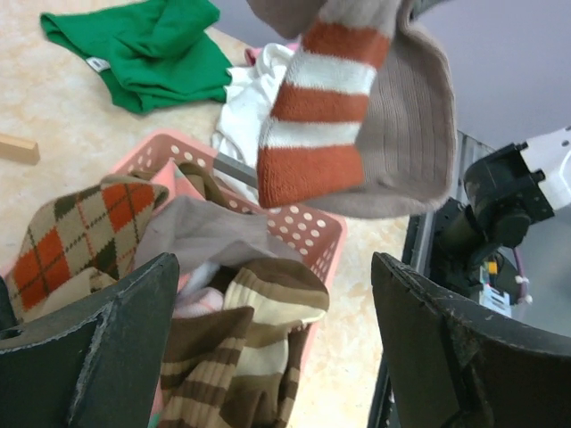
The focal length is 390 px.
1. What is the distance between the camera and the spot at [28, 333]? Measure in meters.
0.074 meters, roughly.
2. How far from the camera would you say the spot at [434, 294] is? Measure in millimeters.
About 102 millimeters.
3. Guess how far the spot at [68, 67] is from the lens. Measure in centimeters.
50.8 centimeters from the camera.
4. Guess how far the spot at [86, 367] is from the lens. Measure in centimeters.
It's 7.6 centimeters away.
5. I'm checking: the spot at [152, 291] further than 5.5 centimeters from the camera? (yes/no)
yes
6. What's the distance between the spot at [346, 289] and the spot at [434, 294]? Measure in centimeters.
approx 33.5 centimeters
